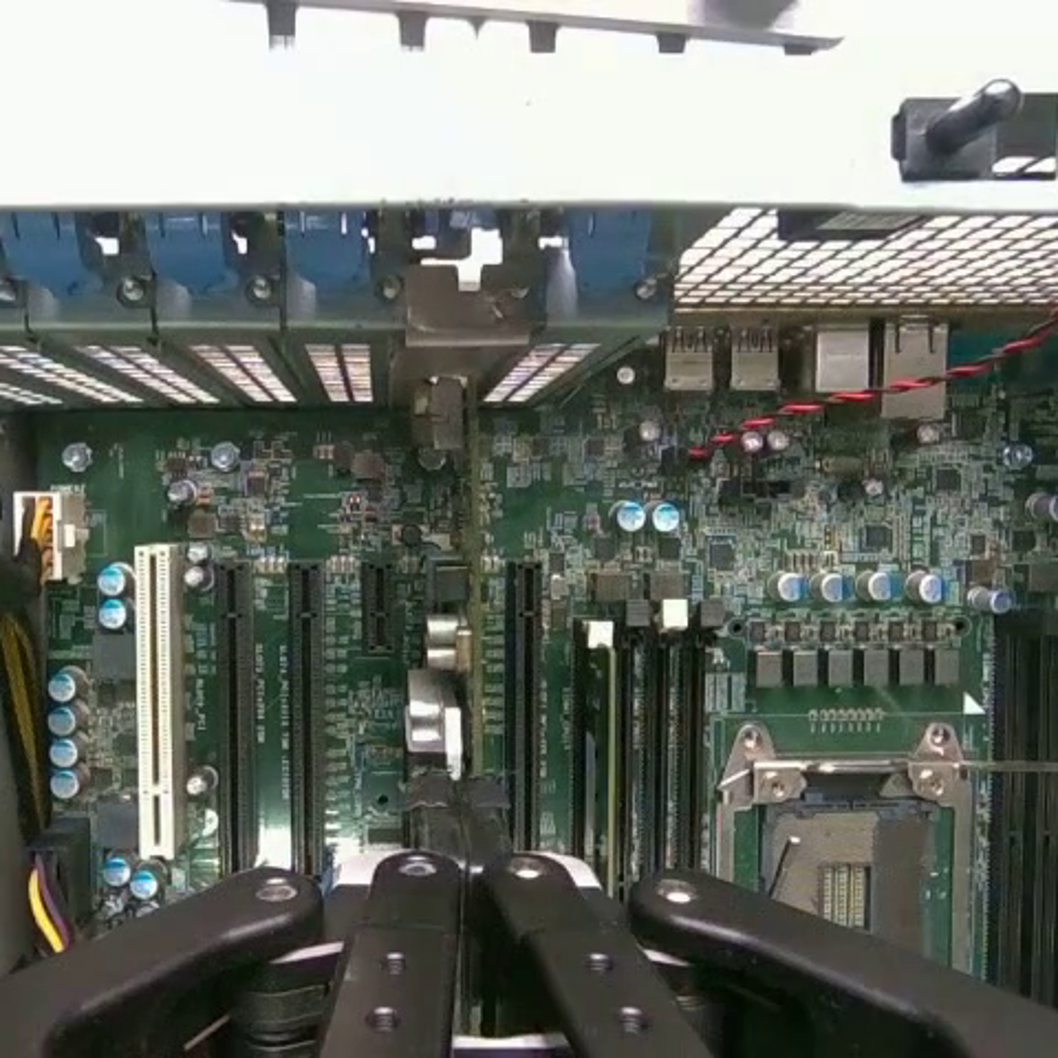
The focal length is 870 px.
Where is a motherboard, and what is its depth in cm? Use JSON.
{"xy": [717, 660], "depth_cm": 24.8}
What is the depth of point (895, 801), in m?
0.25
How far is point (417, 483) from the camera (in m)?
0.24
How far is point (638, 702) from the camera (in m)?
0.25
